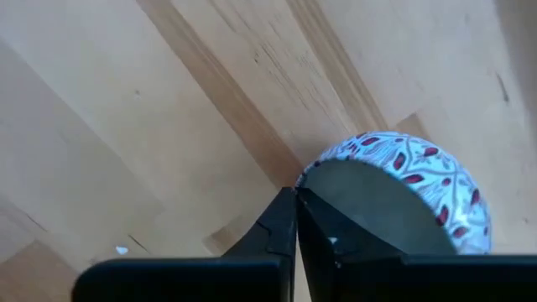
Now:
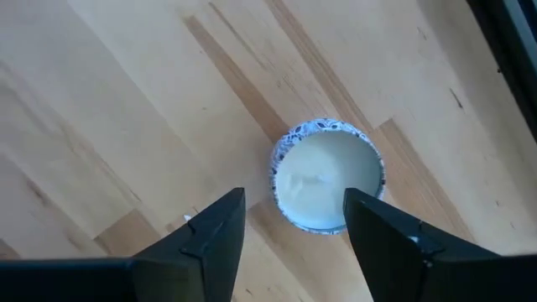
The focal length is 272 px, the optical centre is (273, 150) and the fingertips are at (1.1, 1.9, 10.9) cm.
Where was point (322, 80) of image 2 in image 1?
[322, 51]
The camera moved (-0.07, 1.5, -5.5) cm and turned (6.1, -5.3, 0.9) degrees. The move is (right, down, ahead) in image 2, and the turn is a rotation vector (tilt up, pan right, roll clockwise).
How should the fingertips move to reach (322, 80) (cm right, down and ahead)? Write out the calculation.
Same point in image 1: (322, 51)
Lens distortion: small
With the camera's turn undone = (322, 51) rotated by (-6.1, 5.3, -0.9) degrees = (345, 80)
Parallax in x = 345 - 322 = 23 px
Pixels from centre = 345 - 273 = 72 px
Depth = (focal length * move right - pixels from centre * move ahead) / parallax = (272 * (-0.07) - 72 * (-5.5)) / 23 = (-19.04 - (-396)) / 23 = 376.96 / 23 = 16.4 cm
Right of the camera = (x - centre x) * depth / focal length = (322 - 273) * 16.4 / 272 = 3.0 cm
Down from the camera = (y - centre y) * depth / focal length = (80 - 150) * 16.4 / 272 = -4.2 cm
From the fingertips = (right, down, depth) - fingertips = (3.0, -4.2, 16.4) - (1.1, 1.9, 10.9) = (1.9, -6.1, 5.5) cm
Between the fingers? no
